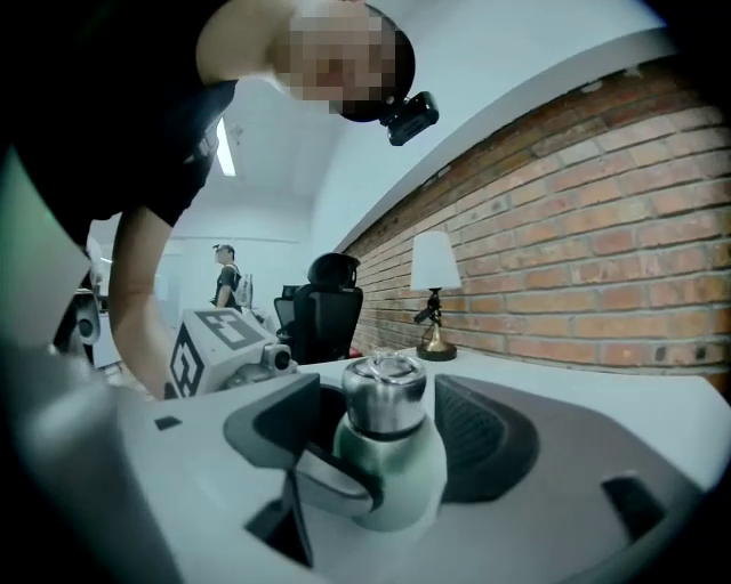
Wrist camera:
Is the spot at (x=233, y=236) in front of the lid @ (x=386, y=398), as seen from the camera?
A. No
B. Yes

A

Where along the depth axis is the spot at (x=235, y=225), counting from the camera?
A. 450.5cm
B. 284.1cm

B

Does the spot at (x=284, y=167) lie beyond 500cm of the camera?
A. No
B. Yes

A

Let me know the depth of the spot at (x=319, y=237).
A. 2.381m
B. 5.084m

A

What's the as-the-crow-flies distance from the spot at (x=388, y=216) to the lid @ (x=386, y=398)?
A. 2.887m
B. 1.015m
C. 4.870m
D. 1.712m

B

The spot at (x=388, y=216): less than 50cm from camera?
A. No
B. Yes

A

